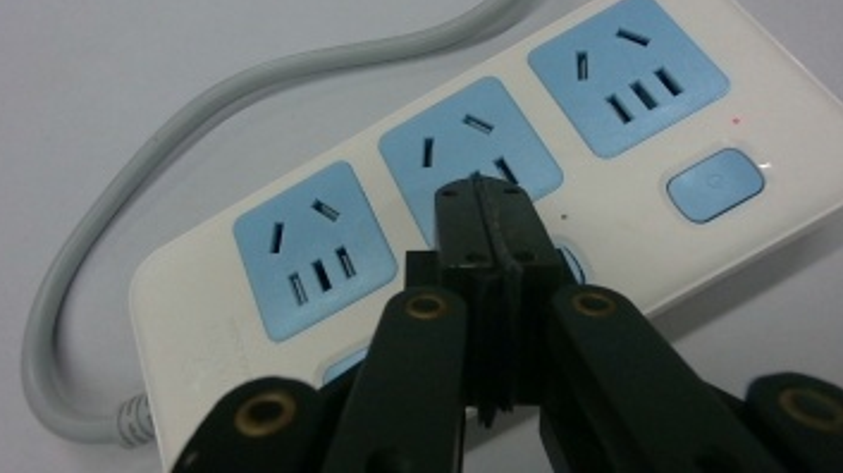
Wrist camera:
A gripper closing on the blue switch needs an opening of about 0.011 metres.
The span of the blue switch along its longest direction is 0.019 metres.
